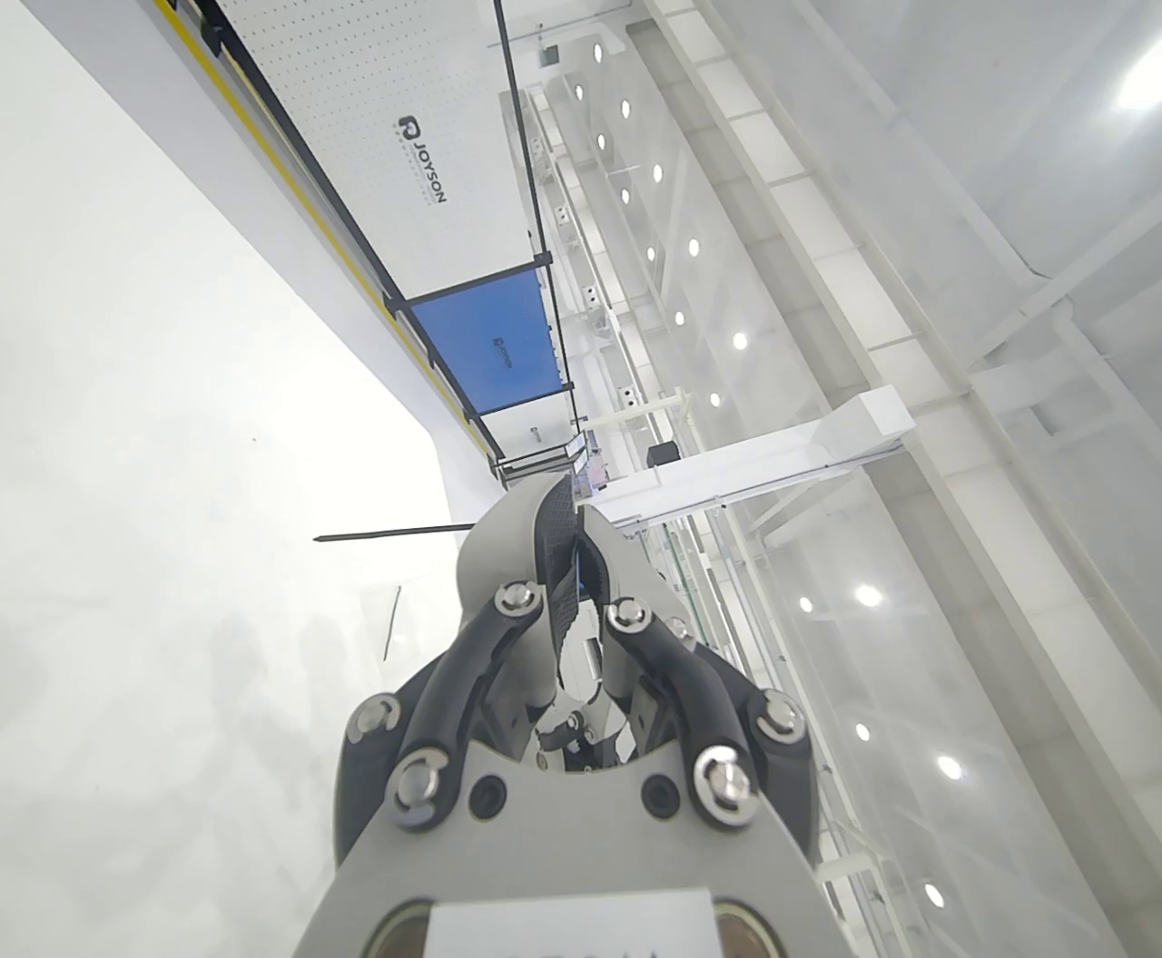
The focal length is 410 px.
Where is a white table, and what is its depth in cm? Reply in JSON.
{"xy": [180, 452], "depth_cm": 26.1}
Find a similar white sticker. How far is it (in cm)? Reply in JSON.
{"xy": [564, 926], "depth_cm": 4.8}
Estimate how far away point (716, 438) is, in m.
4.690
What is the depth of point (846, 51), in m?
2.584
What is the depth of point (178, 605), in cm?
23.3
